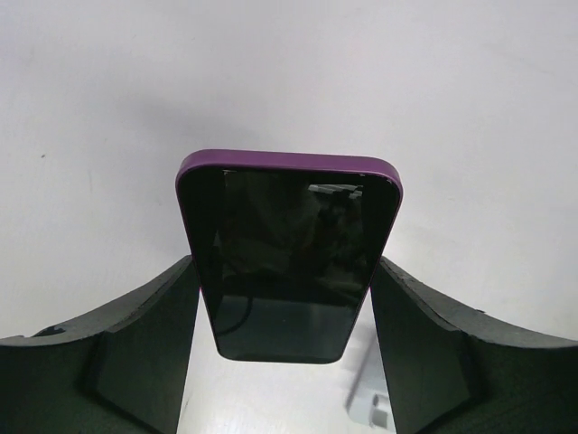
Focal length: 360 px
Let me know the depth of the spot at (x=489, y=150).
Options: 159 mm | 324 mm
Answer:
324 mm
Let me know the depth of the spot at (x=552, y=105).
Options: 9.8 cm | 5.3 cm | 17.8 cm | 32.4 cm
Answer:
32.4 cm
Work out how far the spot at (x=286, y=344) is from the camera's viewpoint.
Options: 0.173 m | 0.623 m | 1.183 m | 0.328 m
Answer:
0.173 m
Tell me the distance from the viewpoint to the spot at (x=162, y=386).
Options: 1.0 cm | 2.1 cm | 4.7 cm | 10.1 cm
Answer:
10.1 cm
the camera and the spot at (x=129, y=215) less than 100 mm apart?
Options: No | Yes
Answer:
No
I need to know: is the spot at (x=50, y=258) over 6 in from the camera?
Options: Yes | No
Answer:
Yes
